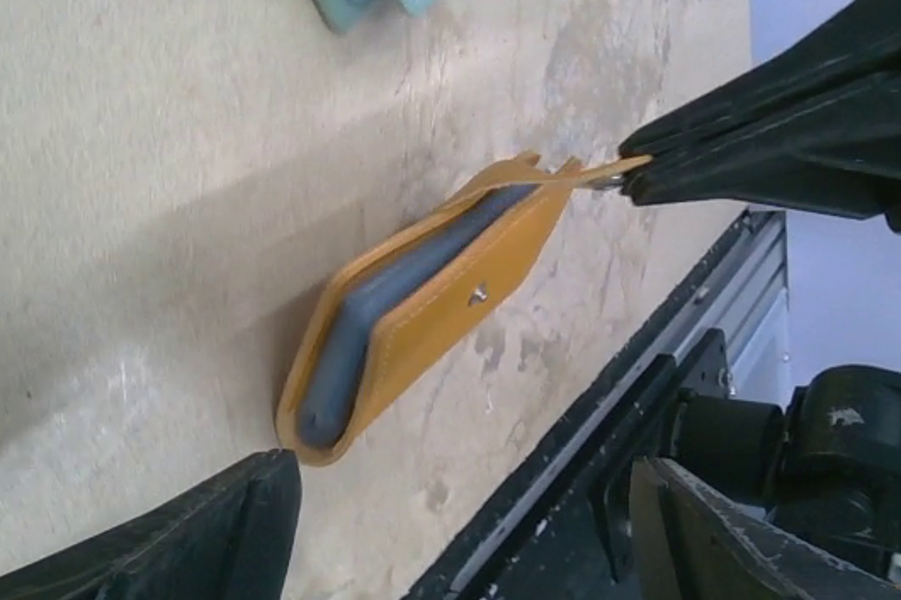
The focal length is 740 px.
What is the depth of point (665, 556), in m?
0.120
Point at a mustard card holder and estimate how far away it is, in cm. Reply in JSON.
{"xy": [424, 303], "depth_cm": 17.9}
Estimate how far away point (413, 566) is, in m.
0.279
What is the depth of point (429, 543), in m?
0.286
